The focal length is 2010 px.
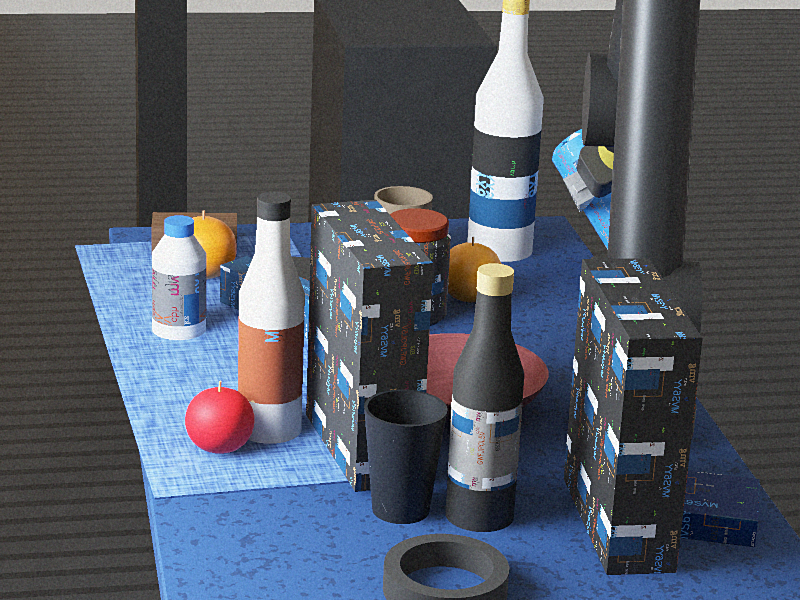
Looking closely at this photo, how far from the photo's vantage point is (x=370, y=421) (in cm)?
170.5

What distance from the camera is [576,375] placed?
176.8 centimetres

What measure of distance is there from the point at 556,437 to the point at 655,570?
10.00 inches

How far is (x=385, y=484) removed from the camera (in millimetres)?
1721

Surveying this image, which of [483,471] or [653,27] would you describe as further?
[653,27]

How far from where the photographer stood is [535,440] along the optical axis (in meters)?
1.894

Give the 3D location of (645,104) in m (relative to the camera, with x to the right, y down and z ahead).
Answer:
(0.222, -0.177, 1.824)

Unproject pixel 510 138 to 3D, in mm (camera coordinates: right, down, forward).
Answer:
(124, -181, 2251)

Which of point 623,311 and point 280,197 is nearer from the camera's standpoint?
point 623,311

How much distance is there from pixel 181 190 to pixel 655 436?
266.0 cm

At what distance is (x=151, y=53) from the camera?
4053mm

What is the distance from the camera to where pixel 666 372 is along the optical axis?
160.3 cm

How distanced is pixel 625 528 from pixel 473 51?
1935mm

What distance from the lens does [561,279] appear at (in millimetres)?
2267

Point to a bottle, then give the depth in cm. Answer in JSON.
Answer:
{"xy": [272, 327], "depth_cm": 181.5}

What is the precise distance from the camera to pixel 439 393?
1970mm

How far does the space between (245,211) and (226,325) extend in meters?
2.745
